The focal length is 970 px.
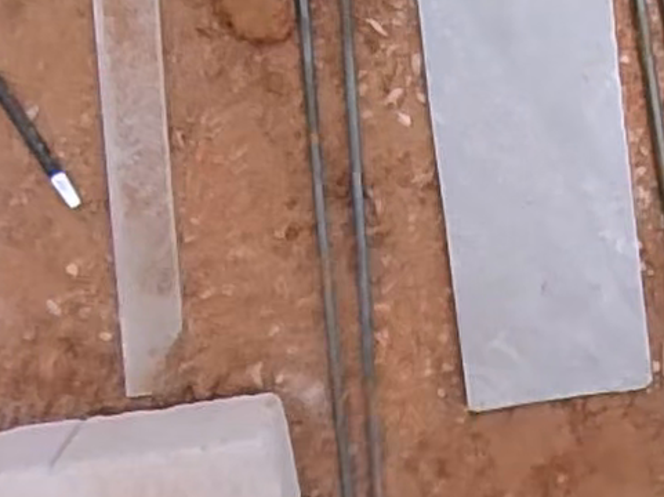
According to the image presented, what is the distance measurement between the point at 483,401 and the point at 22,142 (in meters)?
0.328

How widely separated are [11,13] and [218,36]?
12.5 centimetres

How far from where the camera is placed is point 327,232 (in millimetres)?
605

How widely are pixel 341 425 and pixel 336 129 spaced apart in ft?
0.619

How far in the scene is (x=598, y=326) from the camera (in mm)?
599

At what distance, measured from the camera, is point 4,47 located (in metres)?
0.597

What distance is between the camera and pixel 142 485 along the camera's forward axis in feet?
1.816

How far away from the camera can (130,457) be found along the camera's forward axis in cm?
55.4

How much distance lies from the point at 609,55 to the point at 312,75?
0.598 feet

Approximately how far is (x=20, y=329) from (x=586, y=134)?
0.377 metres

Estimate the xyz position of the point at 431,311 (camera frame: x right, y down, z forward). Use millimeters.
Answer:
(64, 40, 617)

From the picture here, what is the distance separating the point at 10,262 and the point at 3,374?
0.241 ft

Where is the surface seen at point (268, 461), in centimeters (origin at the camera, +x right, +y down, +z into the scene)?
(-3.5, 11.8, 54.9)

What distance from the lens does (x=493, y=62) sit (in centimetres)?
57.7

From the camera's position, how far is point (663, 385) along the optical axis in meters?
0.615

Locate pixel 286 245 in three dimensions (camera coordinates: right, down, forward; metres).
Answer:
(-0.029, -0.002, 0.618)

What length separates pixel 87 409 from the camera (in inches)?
24.93

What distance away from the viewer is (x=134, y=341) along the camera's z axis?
0.620 meters
